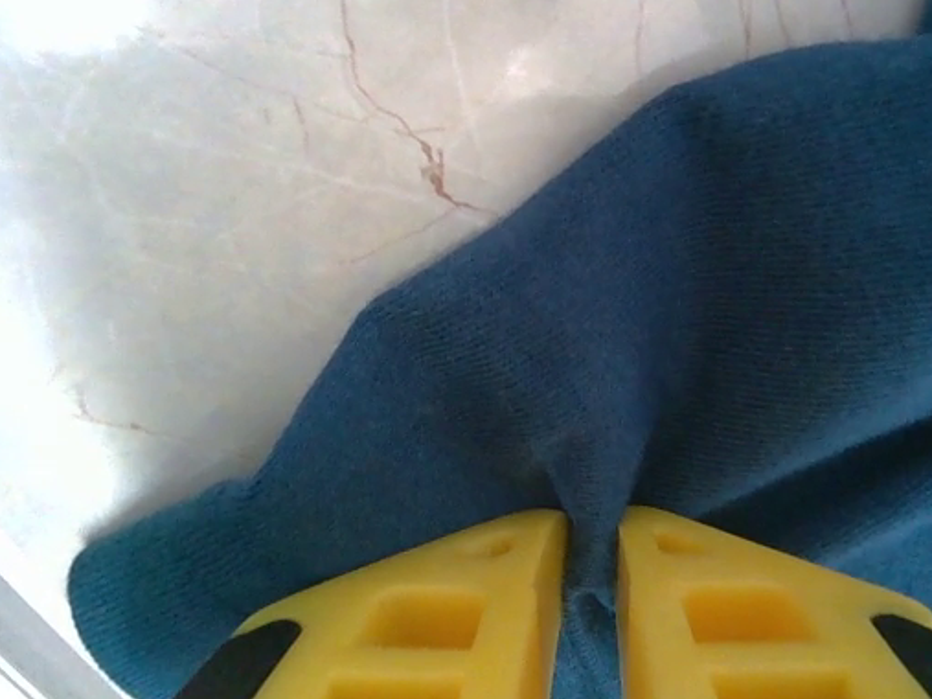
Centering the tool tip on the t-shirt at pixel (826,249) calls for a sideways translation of 24 millimetres right.
